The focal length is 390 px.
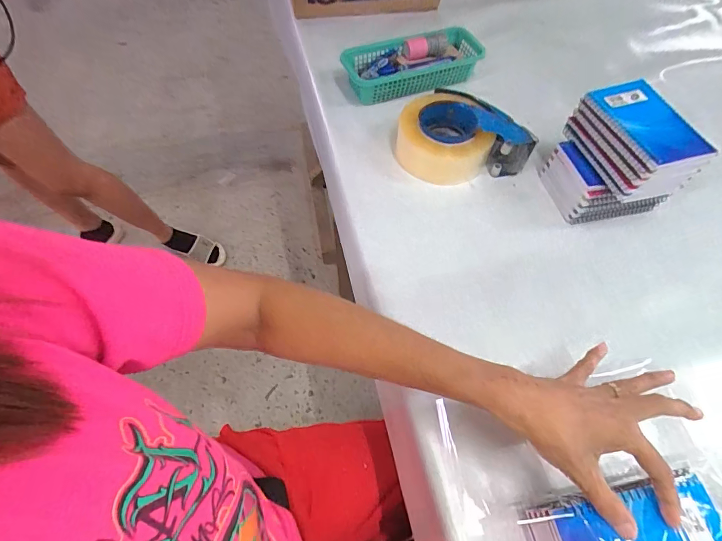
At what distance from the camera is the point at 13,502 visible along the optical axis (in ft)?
0.485

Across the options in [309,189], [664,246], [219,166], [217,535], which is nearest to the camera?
[217,535]

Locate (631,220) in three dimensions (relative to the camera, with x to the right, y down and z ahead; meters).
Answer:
(0.349, -0.064, 0.500)

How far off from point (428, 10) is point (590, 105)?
386mm

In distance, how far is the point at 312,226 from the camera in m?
1.335

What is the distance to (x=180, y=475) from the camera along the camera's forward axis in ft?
0.724

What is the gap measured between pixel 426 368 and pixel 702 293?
1.229ft

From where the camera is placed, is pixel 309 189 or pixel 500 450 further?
pixel 309 189

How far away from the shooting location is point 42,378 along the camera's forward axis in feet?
0.584

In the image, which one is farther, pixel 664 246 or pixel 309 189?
pixel 309 189

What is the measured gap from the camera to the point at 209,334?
0.319m

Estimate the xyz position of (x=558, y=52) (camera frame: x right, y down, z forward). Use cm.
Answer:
(34.3, -37.8, 67.5)

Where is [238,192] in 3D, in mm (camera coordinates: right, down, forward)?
(-447, -285, 1423)

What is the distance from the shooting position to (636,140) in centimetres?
41.9

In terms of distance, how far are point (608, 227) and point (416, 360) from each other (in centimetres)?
35.8

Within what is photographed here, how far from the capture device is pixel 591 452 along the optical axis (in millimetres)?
287

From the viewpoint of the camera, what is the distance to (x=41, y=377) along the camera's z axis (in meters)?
0.178

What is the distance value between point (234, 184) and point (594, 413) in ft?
4.524

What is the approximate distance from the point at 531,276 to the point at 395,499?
369mm

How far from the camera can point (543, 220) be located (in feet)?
1.631

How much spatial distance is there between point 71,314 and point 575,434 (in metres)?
0.326

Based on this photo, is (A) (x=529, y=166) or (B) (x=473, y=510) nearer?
(B) (x=473, y=510)

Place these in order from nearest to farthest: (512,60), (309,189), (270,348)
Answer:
(270,348) → (512,60) → (309,189)
